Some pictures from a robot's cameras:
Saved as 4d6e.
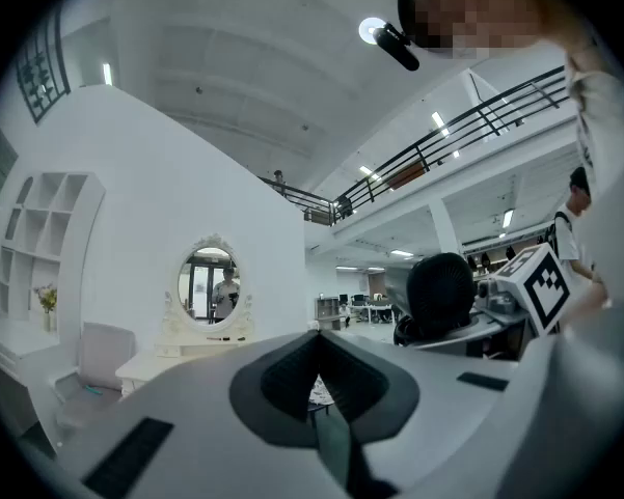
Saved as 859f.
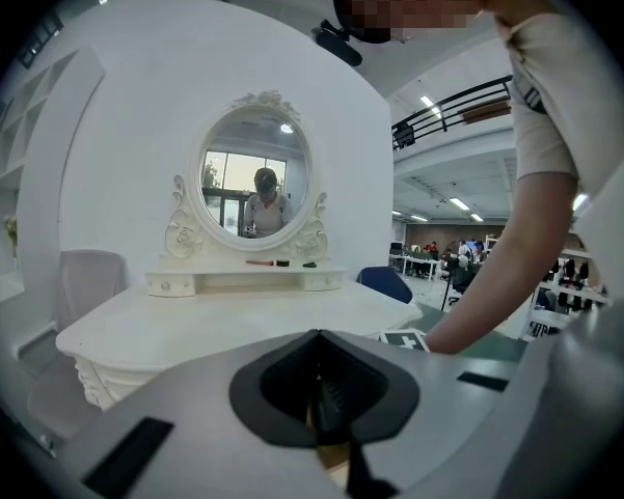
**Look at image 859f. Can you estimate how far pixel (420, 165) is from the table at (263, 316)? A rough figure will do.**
A straight line from the table at (263, 316) to pixel (420, 165) would be 3.0 metres long.

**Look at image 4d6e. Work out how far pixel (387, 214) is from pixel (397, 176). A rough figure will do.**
The distance of pixel (387, 214) from pixel (397, 176) is about 0.8 metres.

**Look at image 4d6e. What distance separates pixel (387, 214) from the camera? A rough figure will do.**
Pixel (387, 214) has a depth from the camera of 2.6 metres.

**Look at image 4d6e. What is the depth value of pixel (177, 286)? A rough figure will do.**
Pixel (177, 286) appears at a camera distance of 0.9 metres.

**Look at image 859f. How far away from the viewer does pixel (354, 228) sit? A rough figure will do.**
The estimated depth of pixel (354, 228) from the camera is 0.8 metres.

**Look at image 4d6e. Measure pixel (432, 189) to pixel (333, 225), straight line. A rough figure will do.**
Pixel (333, 225) lies at a distance from pixel (432, 189) of about 2.2 metres.

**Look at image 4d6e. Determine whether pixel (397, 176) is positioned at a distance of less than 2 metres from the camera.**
no

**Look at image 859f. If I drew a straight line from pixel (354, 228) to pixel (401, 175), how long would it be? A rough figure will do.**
Pixel (401, 175) lies at a distance from pixel (354, 228) of about 2.5 metres.

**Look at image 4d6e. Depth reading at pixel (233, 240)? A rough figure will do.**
The z-distance from the camera to pixel (233, 240) is 1.1 metres.

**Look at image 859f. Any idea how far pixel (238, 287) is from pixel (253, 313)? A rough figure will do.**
As the crow flies, pixel (238, 287) to pixel (253, 313) is 0.2 metres.

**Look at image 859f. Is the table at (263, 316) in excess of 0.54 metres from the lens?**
no

